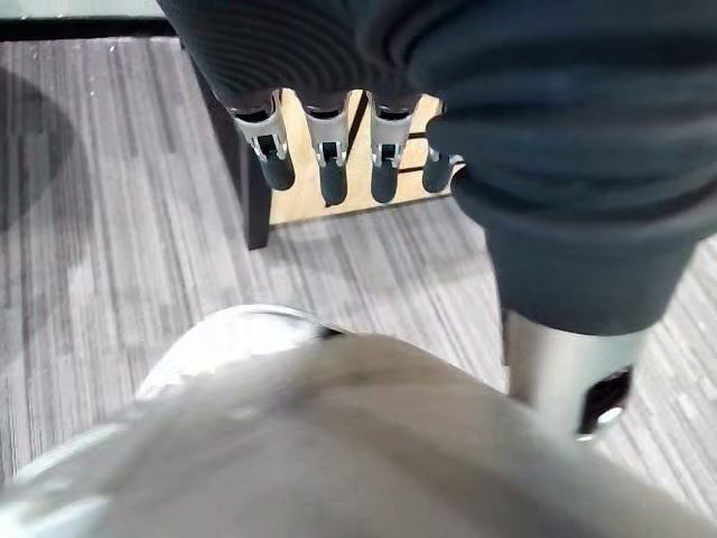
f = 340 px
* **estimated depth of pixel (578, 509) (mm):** 88
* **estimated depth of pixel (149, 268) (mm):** 585
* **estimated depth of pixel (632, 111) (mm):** 44
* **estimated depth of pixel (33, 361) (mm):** 480
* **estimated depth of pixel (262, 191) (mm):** 531
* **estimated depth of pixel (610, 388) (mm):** 96
